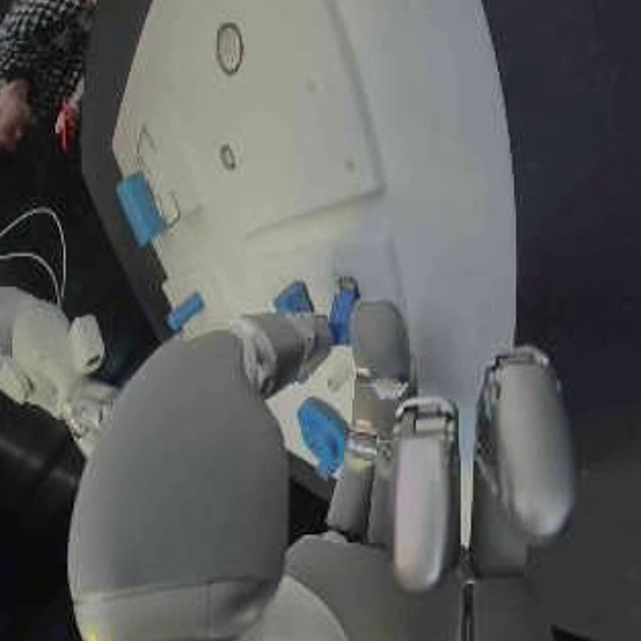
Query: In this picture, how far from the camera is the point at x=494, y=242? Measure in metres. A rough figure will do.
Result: 0.09 metres
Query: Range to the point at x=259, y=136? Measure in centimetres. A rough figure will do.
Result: 13 centimetres
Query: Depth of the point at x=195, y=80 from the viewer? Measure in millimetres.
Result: 144 millimetres
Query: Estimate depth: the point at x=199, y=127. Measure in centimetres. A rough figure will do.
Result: 16 centimetres
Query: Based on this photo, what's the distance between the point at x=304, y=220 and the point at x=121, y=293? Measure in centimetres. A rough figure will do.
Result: 67 centimetres
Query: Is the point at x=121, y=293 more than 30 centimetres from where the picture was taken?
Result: yep
